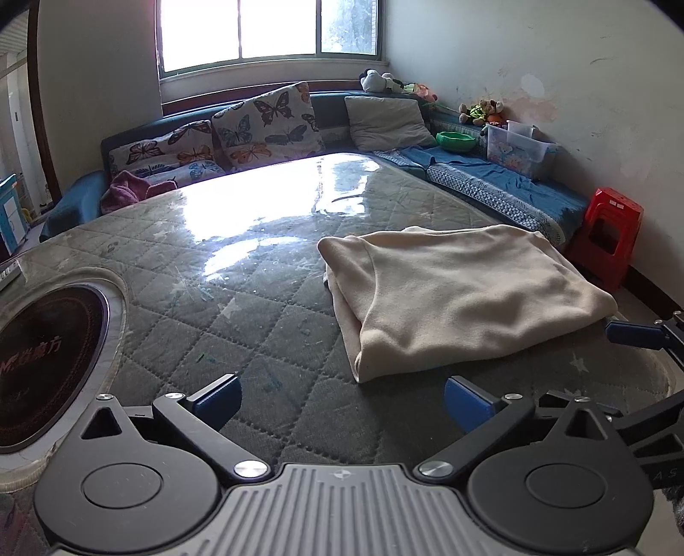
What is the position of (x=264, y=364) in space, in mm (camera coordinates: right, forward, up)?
(-56, 217, -44)

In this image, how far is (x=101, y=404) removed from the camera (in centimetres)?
7.4

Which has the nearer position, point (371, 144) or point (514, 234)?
point (514, 234)

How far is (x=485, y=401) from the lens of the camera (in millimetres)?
101

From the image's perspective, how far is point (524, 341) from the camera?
0.214 meters

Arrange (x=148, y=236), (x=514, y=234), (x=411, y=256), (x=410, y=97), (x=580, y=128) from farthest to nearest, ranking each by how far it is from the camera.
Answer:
(x=410, y=97) > (x=580, y=128) > (x=148, y=236) > (x=514, y=234) > (x=411, y=256)

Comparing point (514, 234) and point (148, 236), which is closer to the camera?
point (514, 234)

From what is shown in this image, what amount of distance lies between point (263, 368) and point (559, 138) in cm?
209.2

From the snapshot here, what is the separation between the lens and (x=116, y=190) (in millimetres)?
1104

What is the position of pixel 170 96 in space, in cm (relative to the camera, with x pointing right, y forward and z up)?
(-129.8, 174.4, 153.0)

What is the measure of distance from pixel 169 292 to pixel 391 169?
17.47 inches

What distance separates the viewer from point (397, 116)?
6.151ft

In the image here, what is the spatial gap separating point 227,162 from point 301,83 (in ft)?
2.173

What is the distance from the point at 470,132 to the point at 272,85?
1453mm

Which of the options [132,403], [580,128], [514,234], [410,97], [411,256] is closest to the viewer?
[132,403]

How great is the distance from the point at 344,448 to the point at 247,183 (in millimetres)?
462

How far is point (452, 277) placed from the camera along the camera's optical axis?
0.257 metres

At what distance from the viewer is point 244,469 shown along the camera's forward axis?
6.2cm

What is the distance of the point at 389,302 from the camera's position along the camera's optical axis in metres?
0.229

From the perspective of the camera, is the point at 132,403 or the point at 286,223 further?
the point at 286,223

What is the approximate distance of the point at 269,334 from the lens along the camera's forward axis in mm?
239

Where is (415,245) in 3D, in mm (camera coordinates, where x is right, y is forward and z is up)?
(67, 294, 53)

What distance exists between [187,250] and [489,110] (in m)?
2.158
